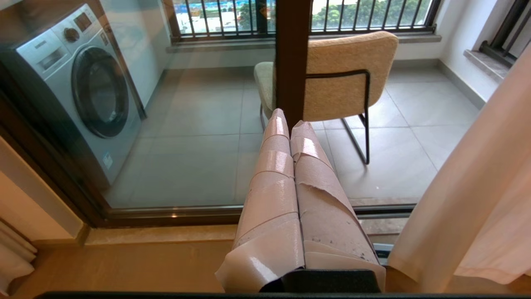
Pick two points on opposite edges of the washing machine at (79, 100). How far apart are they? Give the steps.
Physical span ~ 57.0 cm
Endpoints: (40, 30), (119, 172)
Span in pixels = sqrt((119 - 40)**2 + (172 - 30)**2) = 162 px
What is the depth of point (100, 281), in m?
1.19
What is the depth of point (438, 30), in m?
2.24
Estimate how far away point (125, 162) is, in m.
1.09
